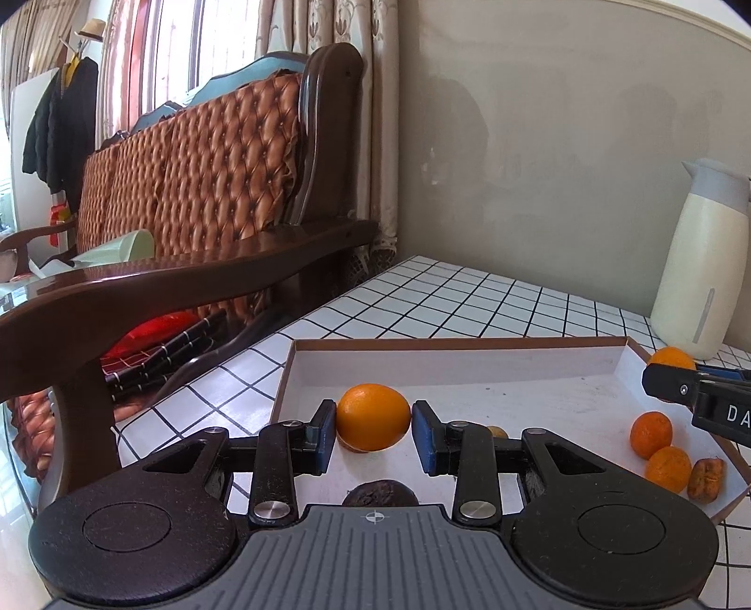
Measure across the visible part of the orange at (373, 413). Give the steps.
Actual span ≈ 2.8 cm
Endpoints: (373, 383), (373, 451)
Span in pixels = 451 − 383 = 68 px
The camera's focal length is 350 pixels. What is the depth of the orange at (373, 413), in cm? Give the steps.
Distance = focal length × actual span ÷ span in pixels = 350 × 2.8 ÷ 68 = 14.4 cm
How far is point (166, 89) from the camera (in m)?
1.253
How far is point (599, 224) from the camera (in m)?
0.473
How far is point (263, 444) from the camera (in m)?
0.087
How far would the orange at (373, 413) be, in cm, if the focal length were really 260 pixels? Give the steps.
Distance = focal length × actual span ÷ span in pixels = 260 × 2.8 ÷ 68 = 10.7 cm
